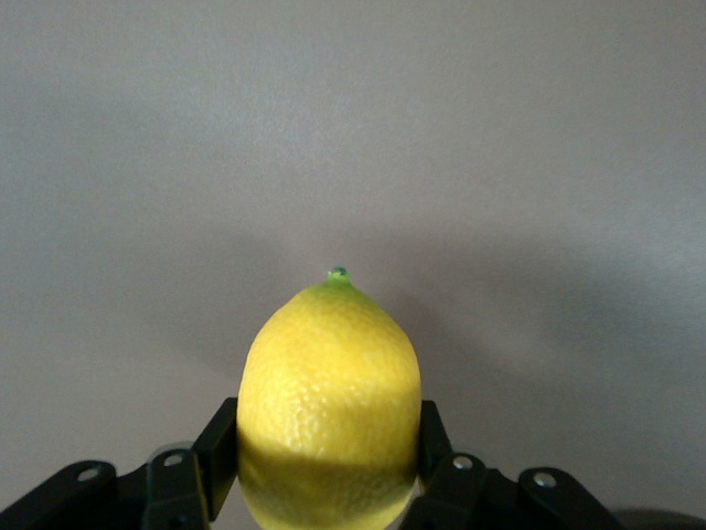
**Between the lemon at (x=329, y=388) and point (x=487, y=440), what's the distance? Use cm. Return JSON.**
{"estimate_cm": 17.0}

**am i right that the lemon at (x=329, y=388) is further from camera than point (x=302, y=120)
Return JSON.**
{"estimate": false}

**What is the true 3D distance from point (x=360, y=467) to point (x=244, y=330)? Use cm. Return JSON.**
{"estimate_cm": 15.6}

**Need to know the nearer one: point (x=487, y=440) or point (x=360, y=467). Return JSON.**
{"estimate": "point (x=360, y=467)"}

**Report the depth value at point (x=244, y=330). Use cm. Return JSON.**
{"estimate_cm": 25.3}

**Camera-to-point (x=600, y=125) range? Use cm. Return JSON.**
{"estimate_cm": 21.3}

